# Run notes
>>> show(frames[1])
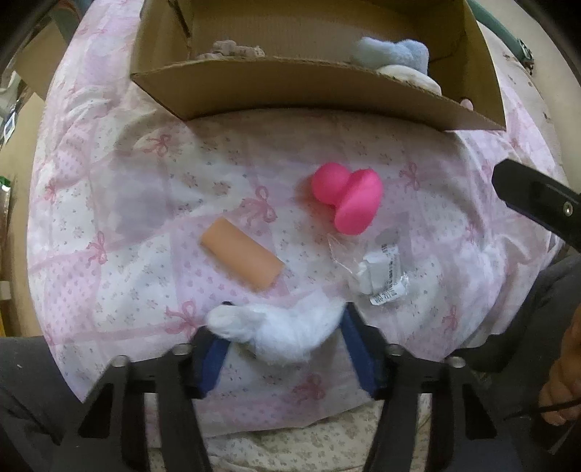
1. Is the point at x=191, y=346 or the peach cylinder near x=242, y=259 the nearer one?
The point at x=191, y=346
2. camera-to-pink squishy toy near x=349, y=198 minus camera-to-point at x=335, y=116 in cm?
-3.3cm
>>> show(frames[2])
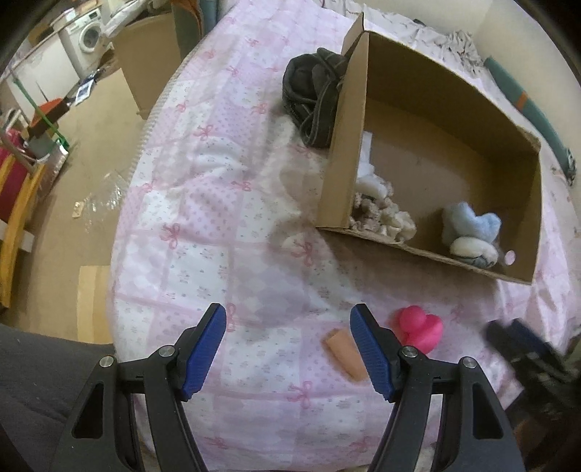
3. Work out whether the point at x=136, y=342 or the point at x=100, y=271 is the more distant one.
The point at x=100, y=271
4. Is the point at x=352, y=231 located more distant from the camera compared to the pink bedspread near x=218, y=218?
Nope
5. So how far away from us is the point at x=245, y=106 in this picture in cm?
24.1cm
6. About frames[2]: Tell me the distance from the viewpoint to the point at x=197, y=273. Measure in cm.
18.0cm
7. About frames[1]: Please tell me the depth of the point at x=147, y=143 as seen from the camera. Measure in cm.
12.4cm
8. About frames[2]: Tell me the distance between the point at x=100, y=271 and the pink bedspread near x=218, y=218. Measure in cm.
55.3cm
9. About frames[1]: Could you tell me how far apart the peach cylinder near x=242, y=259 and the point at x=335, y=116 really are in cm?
12.6cm
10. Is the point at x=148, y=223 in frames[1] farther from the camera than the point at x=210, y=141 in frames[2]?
Nope
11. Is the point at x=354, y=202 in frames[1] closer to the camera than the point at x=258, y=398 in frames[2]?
Yep
